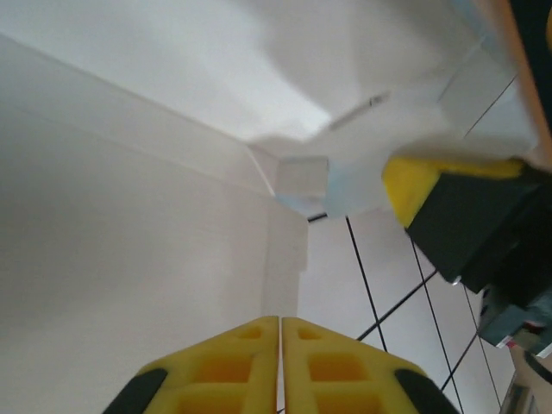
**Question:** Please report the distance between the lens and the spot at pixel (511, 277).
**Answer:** 0.156 m

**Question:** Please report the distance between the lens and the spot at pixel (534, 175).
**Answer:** 0.151 m

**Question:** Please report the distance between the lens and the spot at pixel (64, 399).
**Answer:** 0.134 m

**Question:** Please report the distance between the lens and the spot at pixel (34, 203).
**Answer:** 0.141 m

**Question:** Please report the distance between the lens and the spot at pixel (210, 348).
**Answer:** 0.072 m

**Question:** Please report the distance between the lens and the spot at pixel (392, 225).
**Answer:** 0.334 m

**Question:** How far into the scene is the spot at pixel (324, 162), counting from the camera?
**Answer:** 0.217 m

